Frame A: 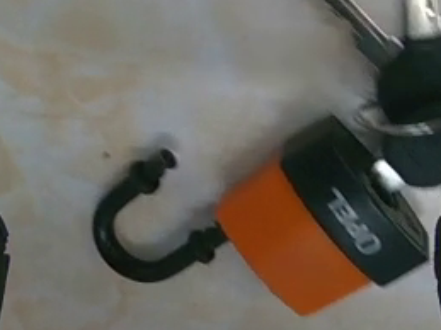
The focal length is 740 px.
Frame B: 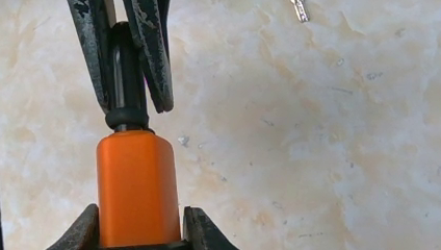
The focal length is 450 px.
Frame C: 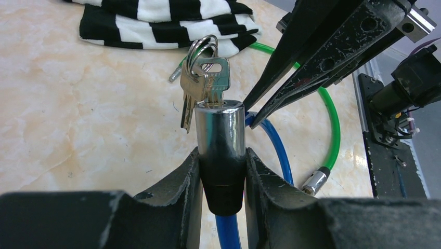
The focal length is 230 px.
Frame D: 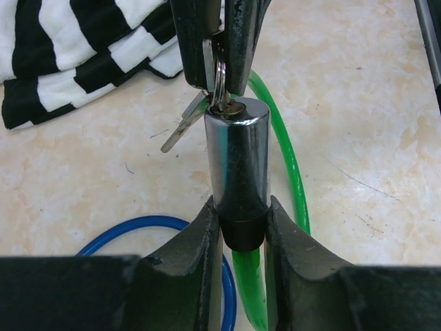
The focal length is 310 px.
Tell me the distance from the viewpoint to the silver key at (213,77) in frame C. 103 millimeters
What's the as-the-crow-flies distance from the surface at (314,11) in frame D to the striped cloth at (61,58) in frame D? 351 millimeters
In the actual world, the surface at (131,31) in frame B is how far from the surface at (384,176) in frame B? 252 millimeters
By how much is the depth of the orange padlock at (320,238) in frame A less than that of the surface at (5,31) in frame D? 243 millimeters
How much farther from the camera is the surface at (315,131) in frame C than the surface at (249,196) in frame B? 81 millimeters
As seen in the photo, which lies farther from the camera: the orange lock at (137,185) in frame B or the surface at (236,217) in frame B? the surface at (236,217) in frame B
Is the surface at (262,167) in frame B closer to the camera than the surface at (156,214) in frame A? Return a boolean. false
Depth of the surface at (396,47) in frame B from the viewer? 346 millimeters
